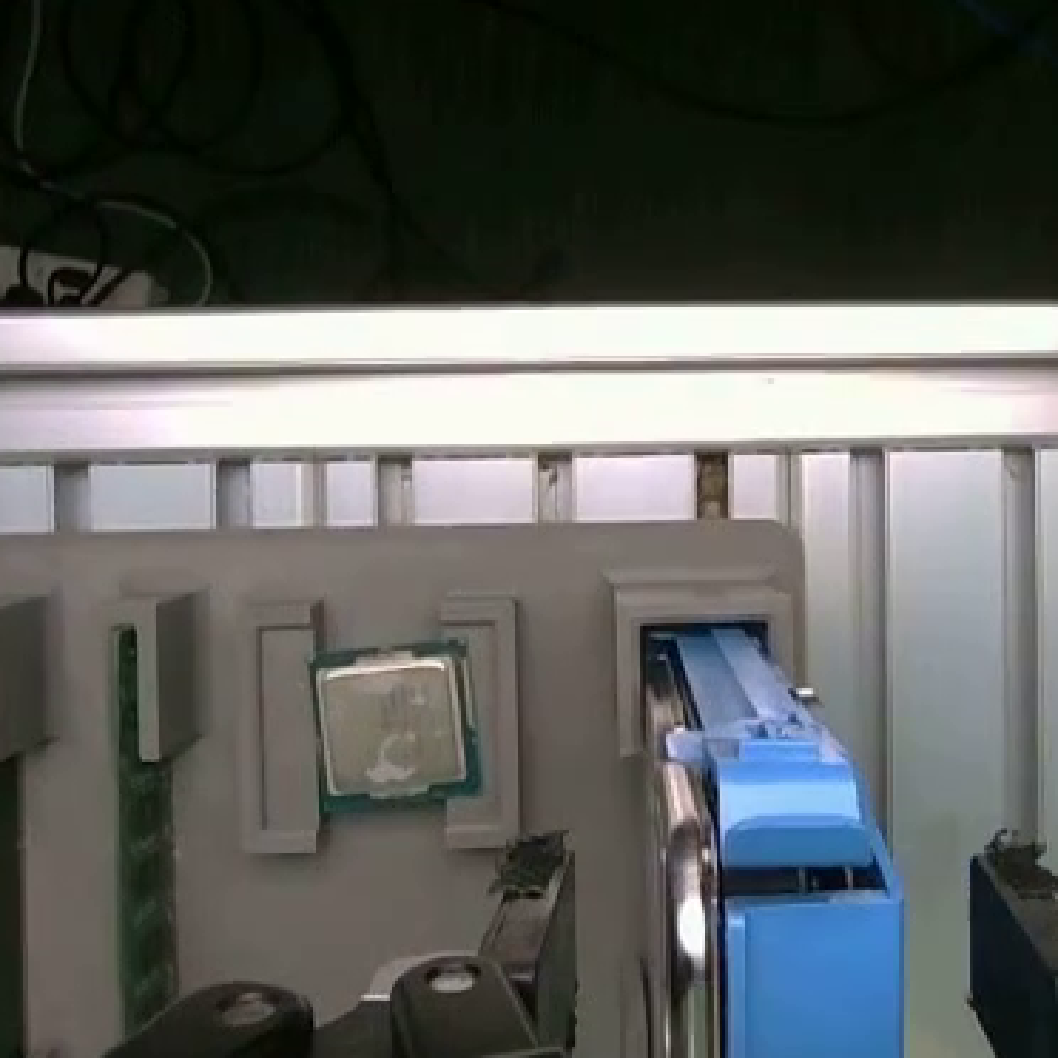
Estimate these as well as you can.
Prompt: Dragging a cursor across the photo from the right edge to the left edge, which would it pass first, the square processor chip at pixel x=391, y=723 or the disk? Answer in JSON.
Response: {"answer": "the disk"}

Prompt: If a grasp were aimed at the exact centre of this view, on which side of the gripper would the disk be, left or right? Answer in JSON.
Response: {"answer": "right"}

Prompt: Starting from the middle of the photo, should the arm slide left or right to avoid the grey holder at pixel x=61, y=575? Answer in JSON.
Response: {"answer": "right"}

